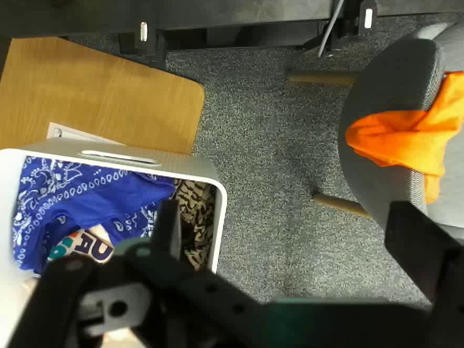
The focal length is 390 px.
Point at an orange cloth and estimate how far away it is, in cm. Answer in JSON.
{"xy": [398, 138], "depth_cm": 49.1}
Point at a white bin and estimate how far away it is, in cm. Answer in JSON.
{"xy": [124, 157], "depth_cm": 51.3}
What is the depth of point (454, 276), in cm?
9.7
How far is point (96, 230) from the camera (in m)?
0.539
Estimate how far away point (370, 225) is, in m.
1.334
